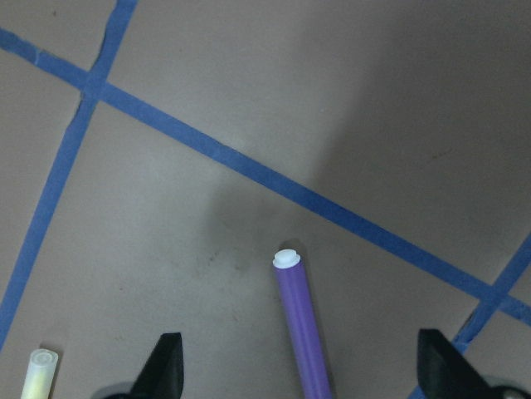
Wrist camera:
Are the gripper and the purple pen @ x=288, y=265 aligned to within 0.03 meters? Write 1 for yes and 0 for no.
1
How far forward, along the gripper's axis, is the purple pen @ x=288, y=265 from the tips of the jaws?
1.7 inches
